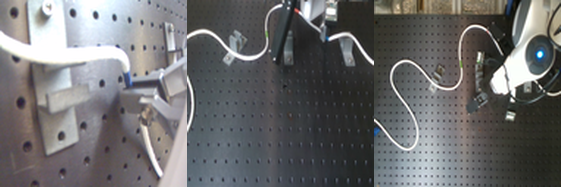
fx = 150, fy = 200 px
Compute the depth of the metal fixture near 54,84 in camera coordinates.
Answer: 111 mm
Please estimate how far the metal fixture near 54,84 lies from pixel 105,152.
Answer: 74 mm
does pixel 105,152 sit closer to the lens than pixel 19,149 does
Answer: Nope
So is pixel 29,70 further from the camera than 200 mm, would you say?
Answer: Nope
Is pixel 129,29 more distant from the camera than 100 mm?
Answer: Yep
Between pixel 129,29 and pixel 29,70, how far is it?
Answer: 114 mm
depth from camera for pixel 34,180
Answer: 104 mm
